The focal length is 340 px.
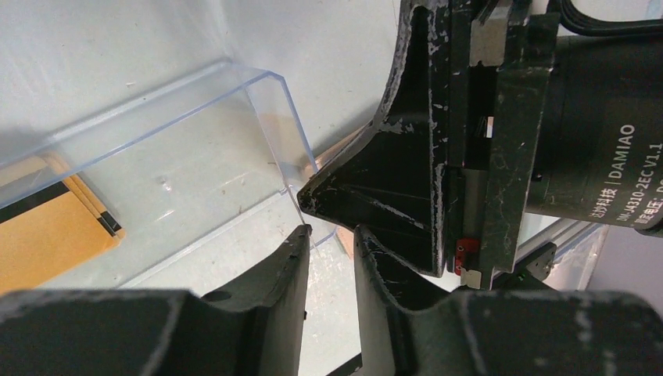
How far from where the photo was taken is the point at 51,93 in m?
0.150

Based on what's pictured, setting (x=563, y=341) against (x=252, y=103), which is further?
(x=252, y=103)

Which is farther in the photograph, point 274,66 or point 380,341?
point 274,66

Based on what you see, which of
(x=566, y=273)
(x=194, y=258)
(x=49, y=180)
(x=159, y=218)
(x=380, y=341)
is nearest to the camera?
(x=380, y=341)

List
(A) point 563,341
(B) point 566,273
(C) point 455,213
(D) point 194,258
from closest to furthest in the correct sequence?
(A) point 563,341
(C) point 455,213
(D) point 194,258
(B) point 566,273

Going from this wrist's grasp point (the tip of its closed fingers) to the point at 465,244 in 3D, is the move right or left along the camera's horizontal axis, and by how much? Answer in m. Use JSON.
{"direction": "right", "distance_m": 0.047}

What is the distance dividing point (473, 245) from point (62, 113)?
0.186 metres

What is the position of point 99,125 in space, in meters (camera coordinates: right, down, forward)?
(-0.115, -0.031, 0.164)

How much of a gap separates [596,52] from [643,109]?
0.019 meters

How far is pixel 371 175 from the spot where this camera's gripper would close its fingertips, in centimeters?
3.4

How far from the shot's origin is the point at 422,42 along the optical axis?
88 millimetres

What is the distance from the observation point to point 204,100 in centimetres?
18.5

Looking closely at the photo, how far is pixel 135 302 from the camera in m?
0.034

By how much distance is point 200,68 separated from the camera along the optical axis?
178 mm

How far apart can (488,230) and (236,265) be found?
0.183 meters

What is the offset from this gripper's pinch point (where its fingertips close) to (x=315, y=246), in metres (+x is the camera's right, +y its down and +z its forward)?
(-0.013, 0.027, 0.119)

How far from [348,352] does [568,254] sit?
45.5 centimetres

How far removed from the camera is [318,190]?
0.517 ft

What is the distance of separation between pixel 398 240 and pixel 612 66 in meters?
0.087

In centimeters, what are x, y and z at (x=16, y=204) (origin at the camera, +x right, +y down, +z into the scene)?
(-14.3, 0.7, 15.0)

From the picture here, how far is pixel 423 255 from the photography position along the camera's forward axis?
13.2cm

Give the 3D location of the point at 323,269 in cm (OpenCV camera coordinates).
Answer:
(-0.9, 6.8, 28.3)

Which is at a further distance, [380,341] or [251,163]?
[251,163]

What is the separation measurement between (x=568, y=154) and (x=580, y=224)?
587mm

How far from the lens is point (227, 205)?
0.708 ft

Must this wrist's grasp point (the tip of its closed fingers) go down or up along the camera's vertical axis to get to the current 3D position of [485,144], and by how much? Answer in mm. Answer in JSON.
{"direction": "up", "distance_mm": 32}

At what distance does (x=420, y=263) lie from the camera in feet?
0.440
